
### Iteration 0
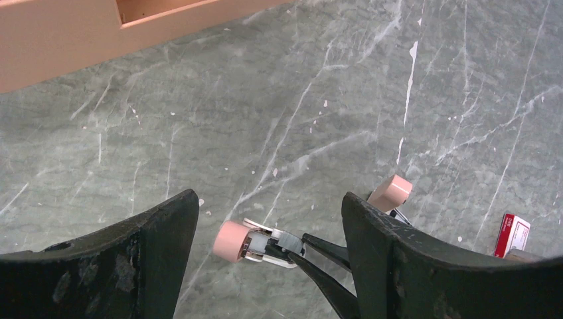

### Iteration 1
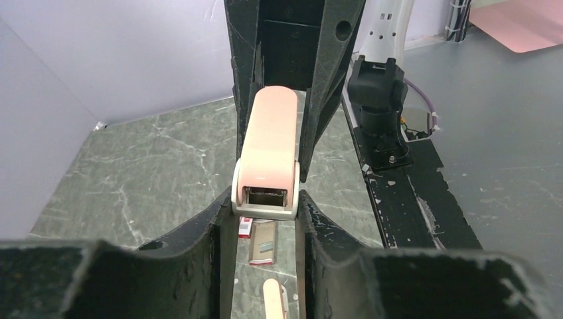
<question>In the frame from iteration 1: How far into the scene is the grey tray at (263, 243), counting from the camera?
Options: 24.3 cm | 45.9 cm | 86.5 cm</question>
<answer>45.9 cm</answer>
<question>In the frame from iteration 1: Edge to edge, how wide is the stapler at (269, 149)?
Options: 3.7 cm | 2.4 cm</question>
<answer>2.4 cm</answer>
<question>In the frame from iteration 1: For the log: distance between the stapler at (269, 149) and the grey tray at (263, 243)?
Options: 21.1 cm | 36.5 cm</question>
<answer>36.5 cm</answer>
